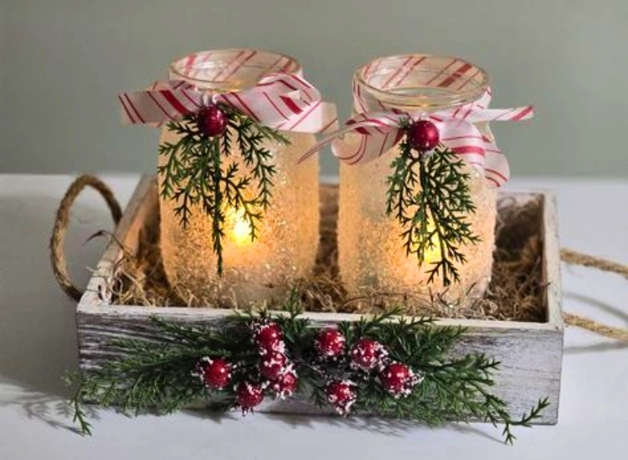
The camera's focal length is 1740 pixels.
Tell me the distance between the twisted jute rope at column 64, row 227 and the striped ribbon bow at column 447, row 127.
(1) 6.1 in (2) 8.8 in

2

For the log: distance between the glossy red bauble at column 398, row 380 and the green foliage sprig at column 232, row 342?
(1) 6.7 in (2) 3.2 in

2

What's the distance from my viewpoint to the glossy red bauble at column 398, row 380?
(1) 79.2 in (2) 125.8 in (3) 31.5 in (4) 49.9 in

3

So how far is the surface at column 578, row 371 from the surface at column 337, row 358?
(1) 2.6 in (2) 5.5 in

2

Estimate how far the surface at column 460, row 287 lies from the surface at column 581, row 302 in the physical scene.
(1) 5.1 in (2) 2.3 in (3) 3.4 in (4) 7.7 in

1

